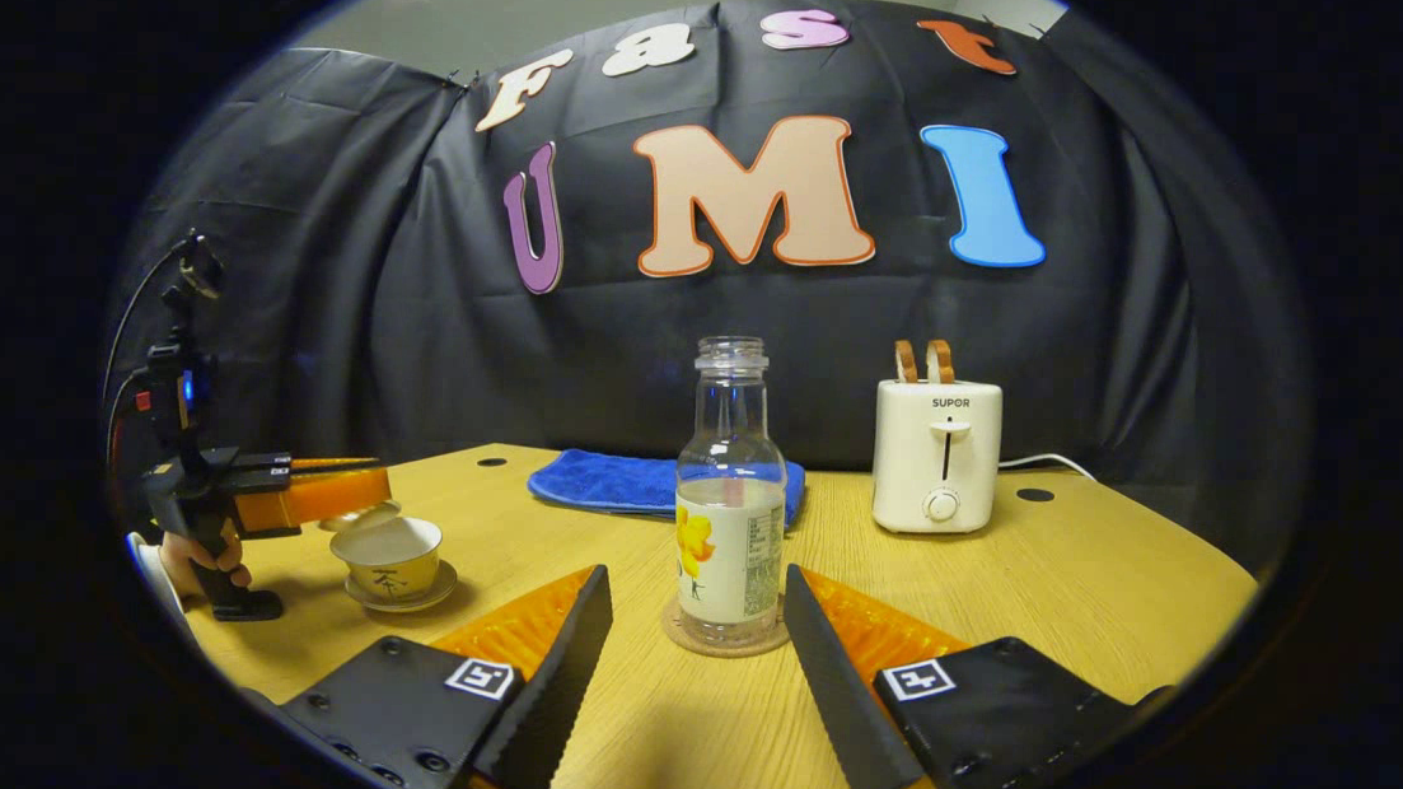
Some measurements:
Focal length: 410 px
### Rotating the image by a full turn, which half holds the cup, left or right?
left

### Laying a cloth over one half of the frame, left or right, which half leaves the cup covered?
left

